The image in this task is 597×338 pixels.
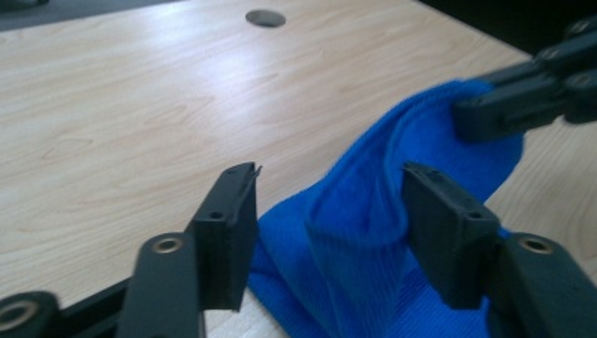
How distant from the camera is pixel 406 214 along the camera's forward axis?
94 millimetres

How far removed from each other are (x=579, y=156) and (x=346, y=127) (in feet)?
0.716

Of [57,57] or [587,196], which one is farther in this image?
[57,57]

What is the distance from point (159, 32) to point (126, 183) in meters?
0.205

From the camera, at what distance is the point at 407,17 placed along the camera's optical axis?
45.4 centimetres

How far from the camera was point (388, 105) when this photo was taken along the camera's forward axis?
30.8 centimetres

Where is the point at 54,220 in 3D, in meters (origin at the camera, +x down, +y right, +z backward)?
(0.030, -0.143, -0.188)

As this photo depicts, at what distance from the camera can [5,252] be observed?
0.566 ft

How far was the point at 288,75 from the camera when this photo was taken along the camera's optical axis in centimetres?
31.9

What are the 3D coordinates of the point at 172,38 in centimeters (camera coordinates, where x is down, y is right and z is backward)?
(-13.7, -13.1, -33.6)

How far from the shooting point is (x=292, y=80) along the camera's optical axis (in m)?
0.314

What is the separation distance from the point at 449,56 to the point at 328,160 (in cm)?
25.0

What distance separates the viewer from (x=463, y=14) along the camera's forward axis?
58.0 cm

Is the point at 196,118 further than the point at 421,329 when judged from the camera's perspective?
Yes

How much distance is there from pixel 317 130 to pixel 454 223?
20.4 centimetres

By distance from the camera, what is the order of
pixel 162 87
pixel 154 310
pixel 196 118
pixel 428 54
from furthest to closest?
pixel 428 54 > pixel 162 87 > pixel 196 118 > pixel 154 310

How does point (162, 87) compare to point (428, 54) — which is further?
point (428, 54)

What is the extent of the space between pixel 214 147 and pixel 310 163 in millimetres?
73

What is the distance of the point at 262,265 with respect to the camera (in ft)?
0.581

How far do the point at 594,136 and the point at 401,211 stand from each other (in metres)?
0.348

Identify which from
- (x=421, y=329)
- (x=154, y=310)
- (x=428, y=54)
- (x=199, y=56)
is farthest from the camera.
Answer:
(x=428, y=54)

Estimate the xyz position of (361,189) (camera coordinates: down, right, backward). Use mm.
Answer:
(7, 20, -106)

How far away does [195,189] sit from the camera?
21.6 centimetres
